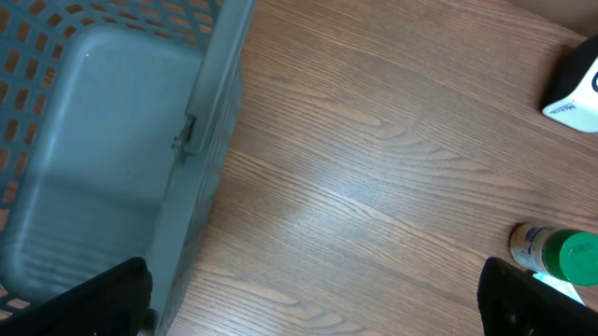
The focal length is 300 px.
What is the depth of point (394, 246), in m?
0.438
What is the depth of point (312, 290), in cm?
42.8
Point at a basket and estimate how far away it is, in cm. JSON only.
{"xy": [121, 83], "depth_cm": 40.6}
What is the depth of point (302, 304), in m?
0.426
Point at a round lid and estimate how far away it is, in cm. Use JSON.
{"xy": [577, 253], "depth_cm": 36.5}
